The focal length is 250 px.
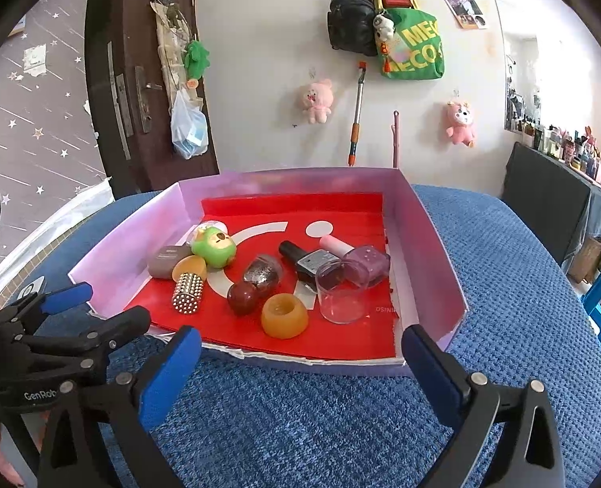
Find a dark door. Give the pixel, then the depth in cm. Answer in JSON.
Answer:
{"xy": [141, 84], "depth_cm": 56.9}

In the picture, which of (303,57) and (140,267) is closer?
(140,267)

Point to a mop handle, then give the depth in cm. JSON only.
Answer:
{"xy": [358, 116], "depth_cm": 105.6}

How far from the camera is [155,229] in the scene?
0.29 metres

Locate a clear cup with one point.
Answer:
(342, 291)

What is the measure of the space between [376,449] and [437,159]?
1388mm

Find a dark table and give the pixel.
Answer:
(547, 188)

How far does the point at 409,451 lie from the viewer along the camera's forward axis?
91 millimetres

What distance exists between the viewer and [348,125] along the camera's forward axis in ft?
3.85

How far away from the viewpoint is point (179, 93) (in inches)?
31.40

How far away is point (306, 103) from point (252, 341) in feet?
3.92

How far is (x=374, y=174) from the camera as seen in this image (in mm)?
279

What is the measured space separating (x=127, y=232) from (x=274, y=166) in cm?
126.3

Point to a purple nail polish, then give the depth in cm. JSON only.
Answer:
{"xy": [369, 261], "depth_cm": 20.4}

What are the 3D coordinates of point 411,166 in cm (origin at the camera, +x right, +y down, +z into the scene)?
(60.8, -43.2, 120.2)

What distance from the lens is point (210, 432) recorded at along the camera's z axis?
112 millimetres

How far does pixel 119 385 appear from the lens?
0.05 metres

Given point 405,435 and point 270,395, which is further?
point 270,395

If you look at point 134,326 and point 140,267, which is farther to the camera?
point 140,267

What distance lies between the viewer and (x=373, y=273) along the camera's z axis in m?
0.20

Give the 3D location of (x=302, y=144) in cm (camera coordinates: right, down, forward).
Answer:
(1.2, -56.4, 129.8)

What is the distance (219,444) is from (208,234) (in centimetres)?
19.2
